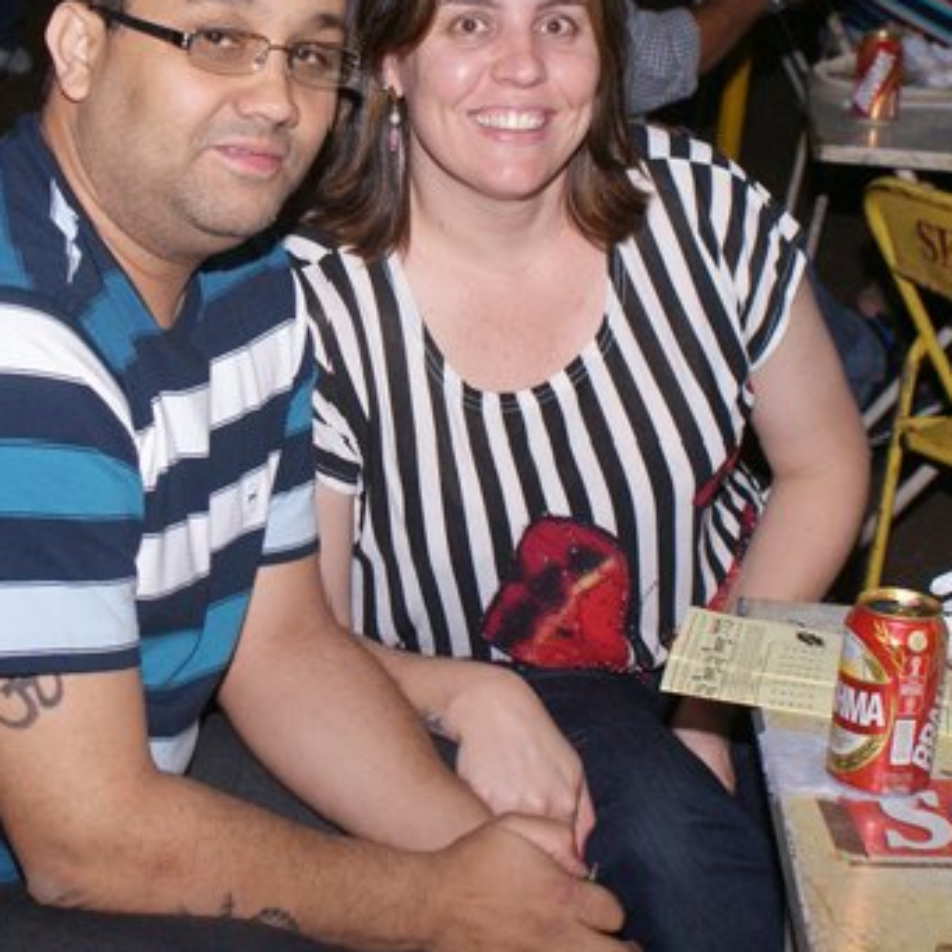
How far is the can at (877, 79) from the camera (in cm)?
385.5
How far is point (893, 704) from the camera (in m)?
1.638
